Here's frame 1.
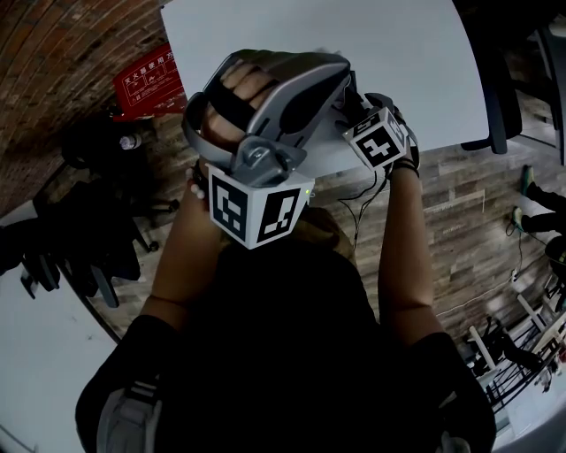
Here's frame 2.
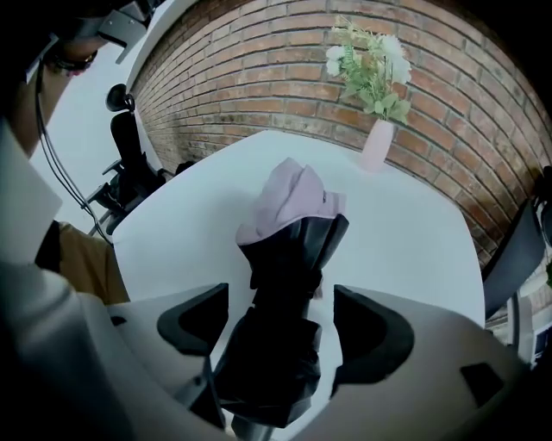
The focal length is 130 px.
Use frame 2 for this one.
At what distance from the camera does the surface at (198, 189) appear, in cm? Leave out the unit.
24
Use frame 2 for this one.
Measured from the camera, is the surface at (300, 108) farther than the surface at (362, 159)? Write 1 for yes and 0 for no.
1
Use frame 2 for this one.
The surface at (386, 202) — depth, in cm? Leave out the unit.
22
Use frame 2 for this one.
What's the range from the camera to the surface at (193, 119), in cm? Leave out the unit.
63
